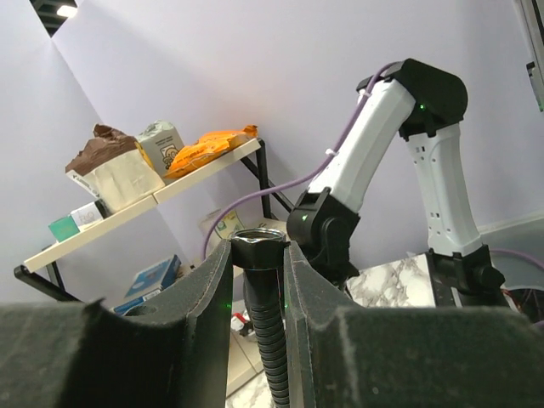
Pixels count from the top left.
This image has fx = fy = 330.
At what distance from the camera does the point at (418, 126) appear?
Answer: around 18.7 inches
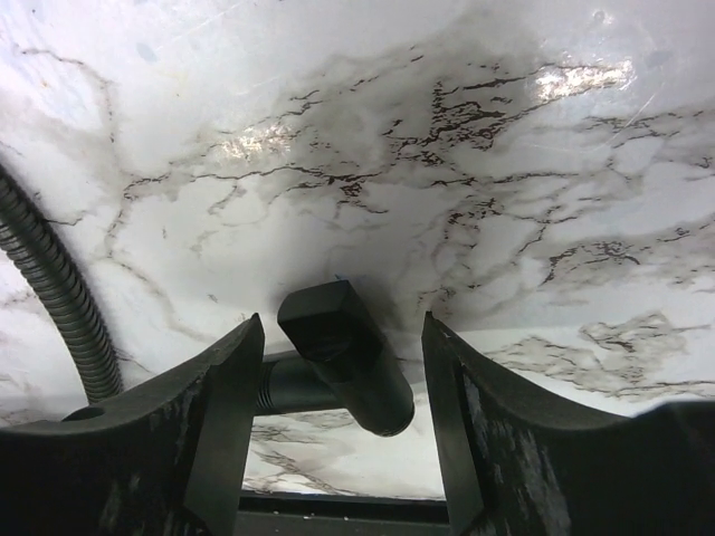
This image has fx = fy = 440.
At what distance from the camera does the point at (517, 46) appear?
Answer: around 3.7 inches
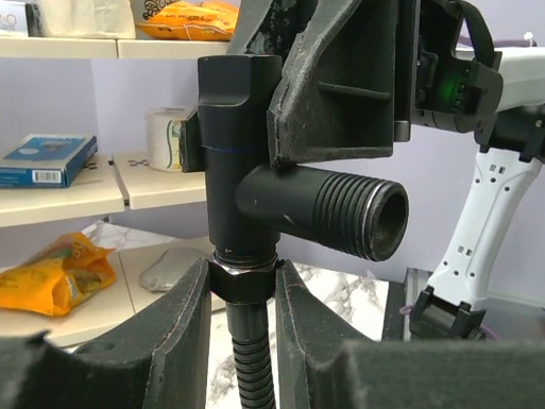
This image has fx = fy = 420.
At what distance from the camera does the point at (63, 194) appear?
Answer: around 22.5 inches
